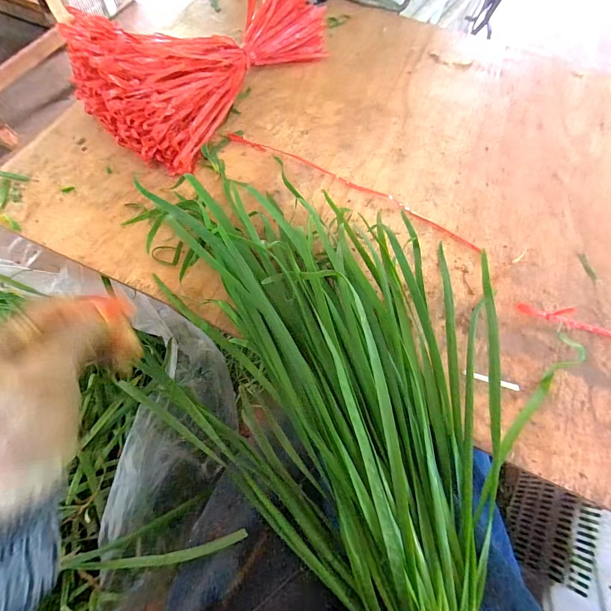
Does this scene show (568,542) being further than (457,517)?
Yes

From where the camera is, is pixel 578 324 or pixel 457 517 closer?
pixel 457 517

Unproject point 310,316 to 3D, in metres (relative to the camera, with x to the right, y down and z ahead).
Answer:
(0.005, 0.010, 0.275)

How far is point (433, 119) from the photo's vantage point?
42.3 centimetres

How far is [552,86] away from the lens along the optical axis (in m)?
0.46

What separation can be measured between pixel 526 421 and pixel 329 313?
201 millimetres

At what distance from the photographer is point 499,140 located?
0.41 meters

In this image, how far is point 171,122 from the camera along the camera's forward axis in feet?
1.14

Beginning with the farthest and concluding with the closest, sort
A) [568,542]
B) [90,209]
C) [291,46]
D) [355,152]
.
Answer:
1. [568,542]
2. [291,46]
3. [355,152]
4. [90,209]

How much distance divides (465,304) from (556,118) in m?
0.34

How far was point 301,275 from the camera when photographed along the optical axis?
282 millimetres

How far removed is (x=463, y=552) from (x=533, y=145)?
47.4 cm

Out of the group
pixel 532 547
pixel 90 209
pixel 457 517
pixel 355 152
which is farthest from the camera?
pixel 532 547

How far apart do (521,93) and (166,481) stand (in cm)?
71.6

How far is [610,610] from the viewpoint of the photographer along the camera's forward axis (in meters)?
0.40

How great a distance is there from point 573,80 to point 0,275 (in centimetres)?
83.4

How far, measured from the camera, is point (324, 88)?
43.9 cm

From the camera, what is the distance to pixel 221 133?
1.303ft

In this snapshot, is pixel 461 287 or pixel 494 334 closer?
pixel 494 334

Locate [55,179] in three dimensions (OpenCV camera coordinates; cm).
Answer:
(-29.4, -14.8, 36.4)

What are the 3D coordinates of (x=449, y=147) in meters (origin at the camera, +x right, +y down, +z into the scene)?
(0.189, -0.207, 0.405)

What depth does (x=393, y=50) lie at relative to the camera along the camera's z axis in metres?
0.48

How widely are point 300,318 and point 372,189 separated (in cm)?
19.9
